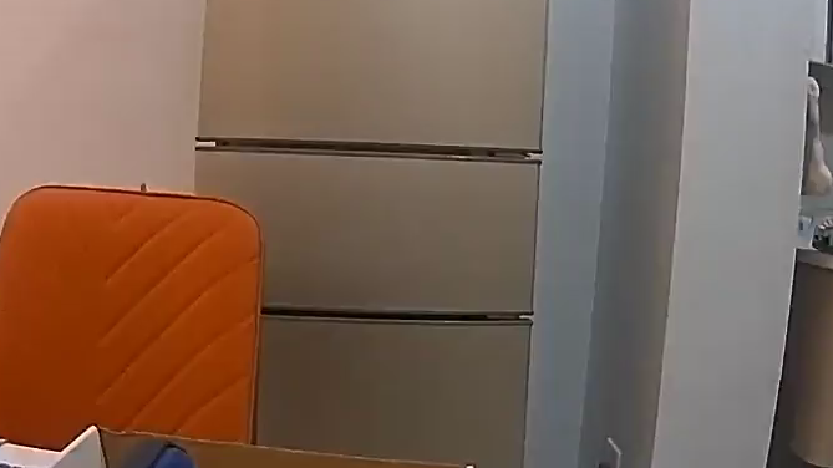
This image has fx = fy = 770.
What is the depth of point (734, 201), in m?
1.272
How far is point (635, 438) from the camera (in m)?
1.376
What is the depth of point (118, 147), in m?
1.499
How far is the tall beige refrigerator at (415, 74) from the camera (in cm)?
114.7
